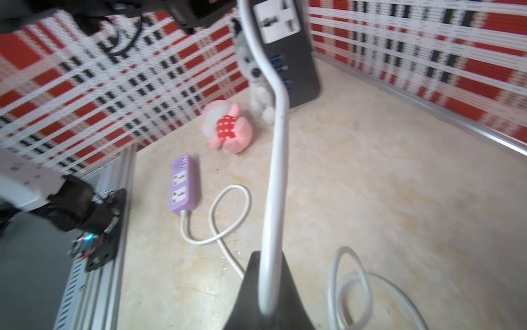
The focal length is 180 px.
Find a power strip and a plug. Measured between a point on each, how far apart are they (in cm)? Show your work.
Power strip: at (277, 16), depth ≈ 17.2 cm
Plug: at (184, 187), depth ≈ 43.1 cm
Offset in the image plane ≈ 27.0 cm
Depth offset = 43.1 - 17.2 = 25.9 cm
Straight-line distance = √(offset in the image plane² + depth offset²) = √(27.0² + 25.9²) = 37.4 cm
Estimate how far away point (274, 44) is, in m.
0.174
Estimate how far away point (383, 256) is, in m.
0.267
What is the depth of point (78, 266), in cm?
42.6
